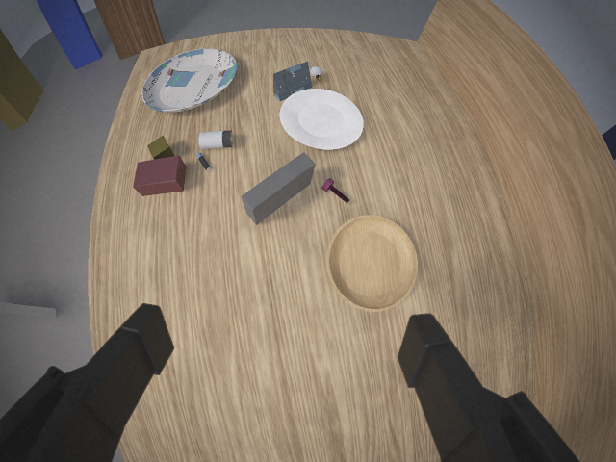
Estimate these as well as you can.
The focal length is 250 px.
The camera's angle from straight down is 18 degrees.
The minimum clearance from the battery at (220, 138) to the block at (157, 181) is 4.1 centimeters.
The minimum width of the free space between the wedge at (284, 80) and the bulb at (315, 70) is 1.9 centimeters.
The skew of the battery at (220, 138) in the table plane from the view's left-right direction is 4 degrees.
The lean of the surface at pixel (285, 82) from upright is 23 degrees.
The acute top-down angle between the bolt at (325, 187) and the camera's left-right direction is 41 degrees.
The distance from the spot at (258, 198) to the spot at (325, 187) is 13.0 centimeters.
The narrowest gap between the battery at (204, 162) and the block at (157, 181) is 2.7 centimeters.
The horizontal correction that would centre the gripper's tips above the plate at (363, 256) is 17.2 centimeters.
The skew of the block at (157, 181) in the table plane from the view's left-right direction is 6 degrees.
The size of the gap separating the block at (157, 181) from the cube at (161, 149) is 0.7 centimeters.
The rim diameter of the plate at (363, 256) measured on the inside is 15.2 centimeters.
